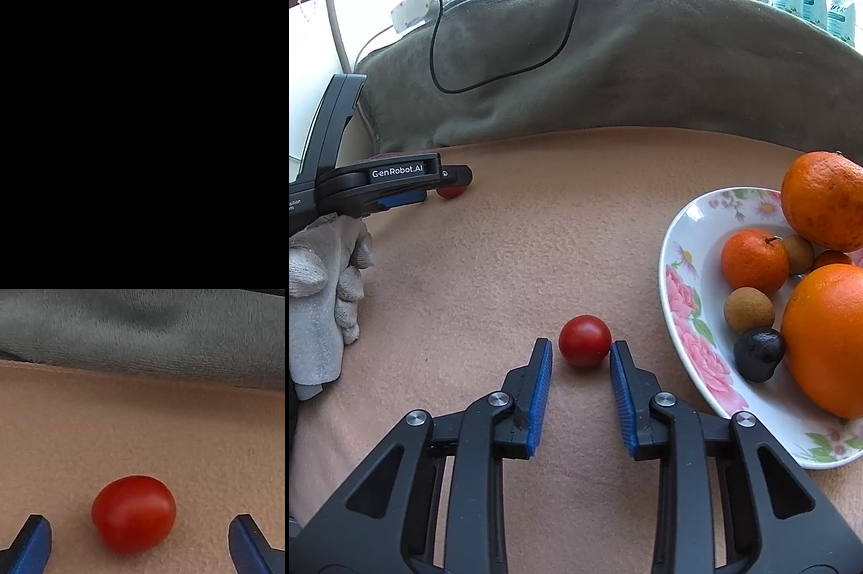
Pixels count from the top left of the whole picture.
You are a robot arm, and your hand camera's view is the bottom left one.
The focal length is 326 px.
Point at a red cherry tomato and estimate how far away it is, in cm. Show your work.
Pixel: (134, 514)
Opposite edges: (97, 532), (173, 494)
Size in pixels = √((173 − 97)² + (532 − 494)²) = 85 px
True size ≈ 3.3 cm
Distance from the camera = focal length × true size / size in pixels = 326 × 3.3 / 85 = 12.7 cm
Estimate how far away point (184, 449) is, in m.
0.17
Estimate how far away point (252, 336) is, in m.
0.17
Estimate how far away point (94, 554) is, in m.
0.12
